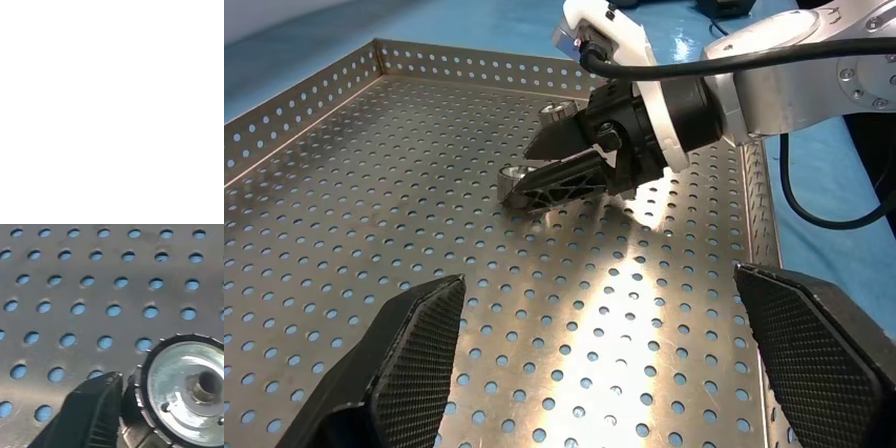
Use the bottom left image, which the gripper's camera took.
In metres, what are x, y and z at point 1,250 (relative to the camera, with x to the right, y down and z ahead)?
(-0.062, -0.048, 0.213)

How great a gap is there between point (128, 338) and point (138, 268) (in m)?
0.04

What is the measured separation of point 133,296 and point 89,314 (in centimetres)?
2.3

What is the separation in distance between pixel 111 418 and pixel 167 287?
0.10 meters

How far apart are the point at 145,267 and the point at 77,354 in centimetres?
5.9

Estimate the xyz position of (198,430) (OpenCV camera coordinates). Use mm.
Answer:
(24, 26, 95)

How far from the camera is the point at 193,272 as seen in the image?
177 millimetres

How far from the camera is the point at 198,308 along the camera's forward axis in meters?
0.16

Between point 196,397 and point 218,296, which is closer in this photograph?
point 196,397

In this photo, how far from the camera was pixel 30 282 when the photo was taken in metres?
0.19

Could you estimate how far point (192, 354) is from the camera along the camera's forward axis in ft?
0.35

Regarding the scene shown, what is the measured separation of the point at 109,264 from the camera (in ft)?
0.63

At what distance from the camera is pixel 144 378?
0.10m

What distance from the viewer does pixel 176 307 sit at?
167 millimetres

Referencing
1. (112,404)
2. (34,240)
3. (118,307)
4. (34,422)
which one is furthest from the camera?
(34,240)

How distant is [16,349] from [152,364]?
85 mm

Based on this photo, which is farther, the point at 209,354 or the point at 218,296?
the point at 218,296

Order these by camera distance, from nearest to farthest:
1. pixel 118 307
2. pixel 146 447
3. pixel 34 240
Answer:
1. pixel 146 447
2. pixel 118 307
3. pixel 34 240

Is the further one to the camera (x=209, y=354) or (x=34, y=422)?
(x=34, y=422)

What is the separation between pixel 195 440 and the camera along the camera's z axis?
9.3 centimetres

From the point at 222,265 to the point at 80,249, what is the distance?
0.08 m

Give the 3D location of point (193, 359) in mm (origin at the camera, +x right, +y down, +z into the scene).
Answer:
(25, 7, 106)

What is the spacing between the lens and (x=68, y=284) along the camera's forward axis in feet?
0.62
